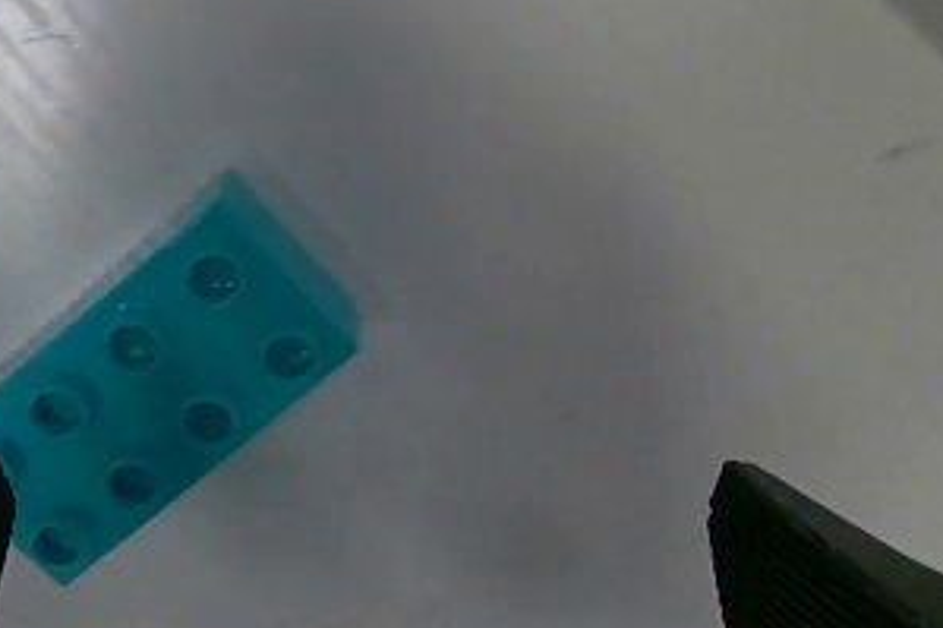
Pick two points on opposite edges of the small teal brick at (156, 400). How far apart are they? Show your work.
Real span ≈ 3.2 cm
Opposite edges: (75, 307), (214, 467)
Apparent span = √((214 − 75)² + (467 − 307)²) = 212 px
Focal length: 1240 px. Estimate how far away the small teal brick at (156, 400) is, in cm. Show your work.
Depth = focal length × real span ÷ apparent span = 1240 × 3.2 ÷ 212 = 18.7 cm
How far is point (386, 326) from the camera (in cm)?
20.4
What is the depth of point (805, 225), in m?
0.200
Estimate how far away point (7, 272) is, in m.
0.198
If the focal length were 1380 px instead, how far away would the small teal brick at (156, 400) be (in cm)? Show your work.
Depth = focal length × real span ÷ apparent span = 1380 × 3.2 ÷ 212 = 20.8 cm
